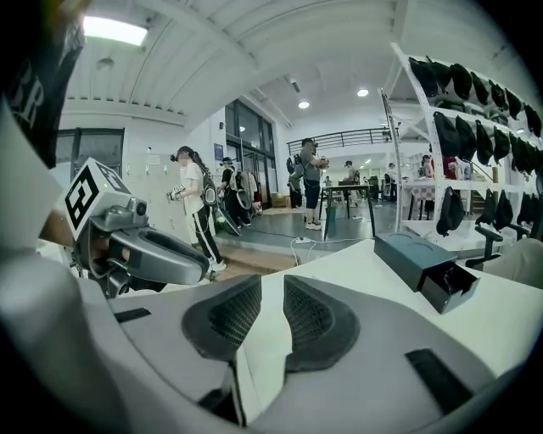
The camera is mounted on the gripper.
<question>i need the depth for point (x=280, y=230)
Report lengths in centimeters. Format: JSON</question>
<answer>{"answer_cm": 245.1}</answer>
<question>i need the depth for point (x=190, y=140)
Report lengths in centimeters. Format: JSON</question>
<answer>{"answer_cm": 235.6}</answer>
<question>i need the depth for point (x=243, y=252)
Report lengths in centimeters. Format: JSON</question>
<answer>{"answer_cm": 185.4}</answer>
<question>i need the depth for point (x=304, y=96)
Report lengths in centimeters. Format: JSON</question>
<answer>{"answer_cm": 412.9}</answer>
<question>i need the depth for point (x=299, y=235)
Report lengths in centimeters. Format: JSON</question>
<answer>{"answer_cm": 204.7}</answer>
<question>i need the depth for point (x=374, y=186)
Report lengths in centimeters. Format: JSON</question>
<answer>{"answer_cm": 472.5}</answer>
